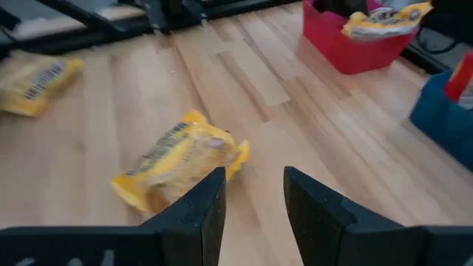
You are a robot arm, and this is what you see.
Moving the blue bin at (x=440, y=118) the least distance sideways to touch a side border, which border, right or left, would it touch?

right

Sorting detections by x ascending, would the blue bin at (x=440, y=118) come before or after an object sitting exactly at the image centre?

after

